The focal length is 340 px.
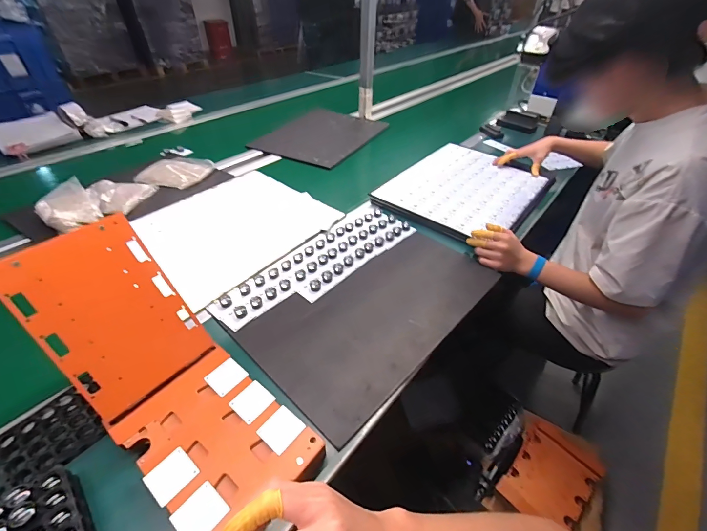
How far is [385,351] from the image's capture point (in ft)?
1.879

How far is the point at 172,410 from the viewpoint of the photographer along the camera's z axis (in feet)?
1.519

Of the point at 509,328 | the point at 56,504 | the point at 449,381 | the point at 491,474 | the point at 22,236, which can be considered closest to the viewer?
the point at 56,504

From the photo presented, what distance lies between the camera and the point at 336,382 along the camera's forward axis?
0.528 meters

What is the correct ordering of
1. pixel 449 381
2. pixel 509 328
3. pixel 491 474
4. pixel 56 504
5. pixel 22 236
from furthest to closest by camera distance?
pixel 449 381 > pixel 509 328 > pixel 491 474 > pixel 22 236 > pixel 56 504

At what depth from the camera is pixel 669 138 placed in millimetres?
562

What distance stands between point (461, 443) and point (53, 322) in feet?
3.163

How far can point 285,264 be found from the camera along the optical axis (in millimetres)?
713

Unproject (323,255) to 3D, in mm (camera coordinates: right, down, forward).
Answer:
(-65, -22, 736)

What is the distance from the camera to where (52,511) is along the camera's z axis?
37.1 cm

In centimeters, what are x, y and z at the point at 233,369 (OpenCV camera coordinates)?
(-18.1, 15.6, 51.0)

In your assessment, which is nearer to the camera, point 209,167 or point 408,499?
point 408,499

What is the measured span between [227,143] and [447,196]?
108.9cm

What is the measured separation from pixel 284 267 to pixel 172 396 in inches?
12.64

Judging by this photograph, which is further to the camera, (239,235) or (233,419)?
(239,235)

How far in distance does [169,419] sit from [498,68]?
2.377 metres

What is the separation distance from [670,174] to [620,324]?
1.089 feet

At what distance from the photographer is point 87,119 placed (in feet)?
4.108

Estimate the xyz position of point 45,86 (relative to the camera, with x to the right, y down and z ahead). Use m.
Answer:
(-1.758, -1.018, 1.931)

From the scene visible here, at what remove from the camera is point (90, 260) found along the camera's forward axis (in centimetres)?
44.7

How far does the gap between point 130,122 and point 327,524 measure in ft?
5.279

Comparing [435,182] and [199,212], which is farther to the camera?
[435,182]

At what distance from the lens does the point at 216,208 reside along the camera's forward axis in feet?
2.944
